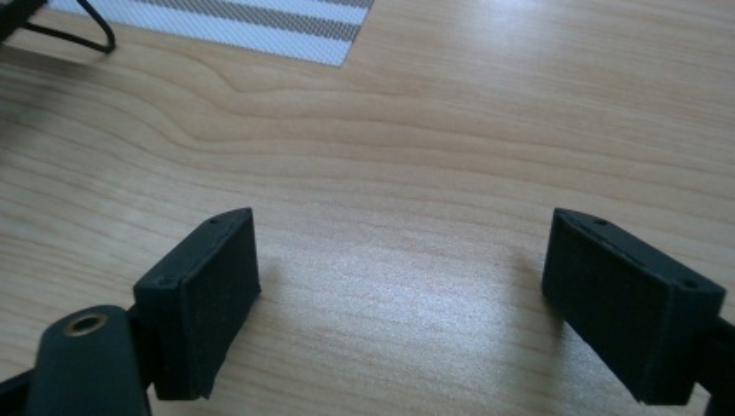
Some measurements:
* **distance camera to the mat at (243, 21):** 6.2 inches
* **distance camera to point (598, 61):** 5.8 inches
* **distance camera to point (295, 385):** 3.7 inches
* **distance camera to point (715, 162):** 4.9 inches
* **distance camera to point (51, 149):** 5.1 inches
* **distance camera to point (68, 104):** 5.5 inches
